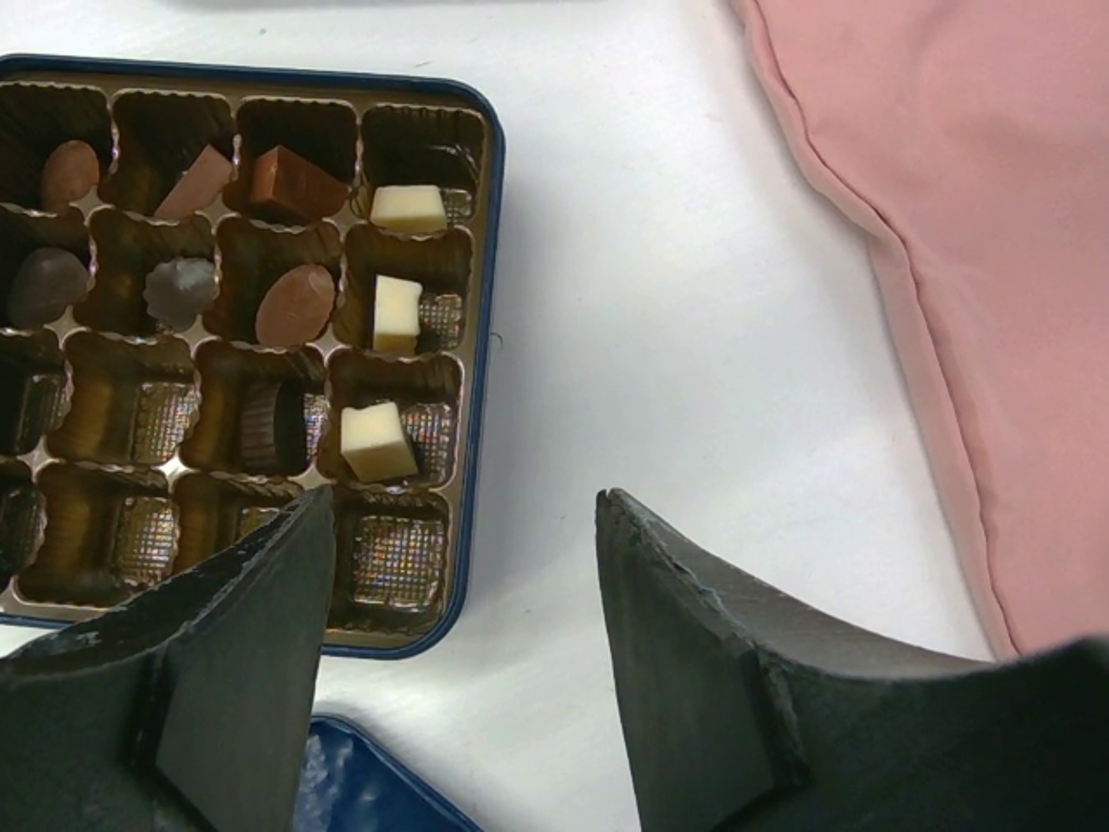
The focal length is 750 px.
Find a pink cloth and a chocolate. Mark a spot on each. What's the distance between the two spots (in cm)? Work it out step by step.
Pink cloth: pixel (997, 122), depth ≈ 27.4 cm
Chocolate: pixel (298, 195), depth ≈ 26.4 cm
Difference across the image ≈ 25.7 cm
Depth difference = 27.4 - 26.4 = 1.0 cm
Distance = √(difference across the image² + depth difference²) = √(25.7² + 1.0²) = 25.7 cm
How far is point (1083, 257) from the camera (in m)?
0.27
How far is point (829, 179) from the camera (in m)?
0.28
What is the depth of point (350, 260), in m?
0.25
